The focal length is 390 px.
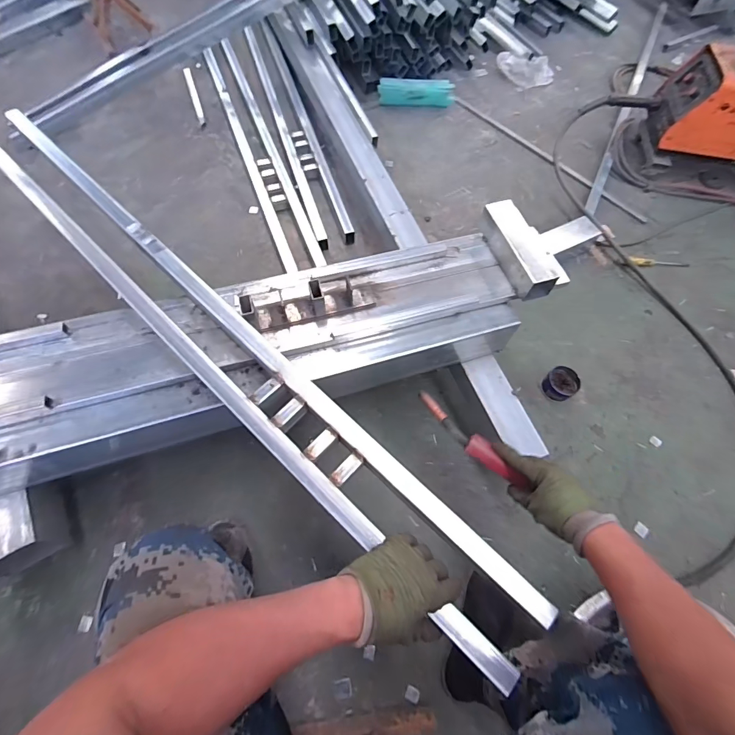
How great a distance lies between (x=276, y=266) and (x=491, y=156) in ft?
2.732

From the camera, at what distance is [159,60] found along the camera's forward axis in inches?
51.22

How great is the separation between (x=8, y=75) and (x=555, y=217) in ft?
6.198

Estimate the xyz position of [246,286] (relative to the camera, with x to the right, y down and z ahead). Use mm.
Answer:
(-220, -152, 728)

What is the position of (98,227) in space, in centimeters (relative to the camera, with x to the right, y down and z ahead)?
(-69.7, -36.9, 104.0)

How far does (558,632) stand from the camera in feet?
2.055

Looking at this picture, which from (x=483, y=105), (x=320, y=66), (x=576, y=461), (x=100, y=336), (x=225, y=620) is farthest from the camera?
(x=483, y=105)

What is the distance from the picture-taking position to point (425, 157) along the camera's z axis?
1289 mm

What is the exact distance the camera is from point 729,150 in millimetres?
1121

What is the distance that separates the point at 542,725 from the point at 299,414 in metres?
0.464

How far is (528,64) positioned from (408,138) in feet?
2.050

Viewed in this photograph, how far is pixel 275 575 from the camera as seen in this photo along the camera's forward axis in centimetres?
80.1

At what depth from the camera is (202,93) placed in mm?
1350

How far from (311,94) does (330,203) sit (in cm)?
38.1

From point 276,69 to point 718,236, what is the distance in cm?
157.7

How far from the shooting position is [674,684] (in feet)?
1.120

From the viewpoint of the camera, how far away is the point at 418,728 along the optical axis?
27.41 inches

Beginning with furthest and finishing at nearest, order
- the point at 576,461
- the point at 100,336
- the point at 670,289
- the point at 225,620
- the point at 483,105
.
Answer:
1. the point at 483,105
2. the point at 670,289
3. the point at 576,461
4. the point at 100,336
5. the point at 225,620

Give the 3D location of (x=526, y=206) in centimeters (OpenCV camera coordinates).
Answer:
(50.8, -51.3, 120.7)

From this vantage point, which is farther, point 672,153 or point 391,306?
point 672,153

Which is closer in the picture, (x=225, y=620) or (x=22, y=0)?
(x=225, y=620)

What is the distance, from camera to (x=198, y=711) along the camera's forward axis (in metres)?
0.331

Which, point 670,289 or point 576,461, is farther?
point 670,289
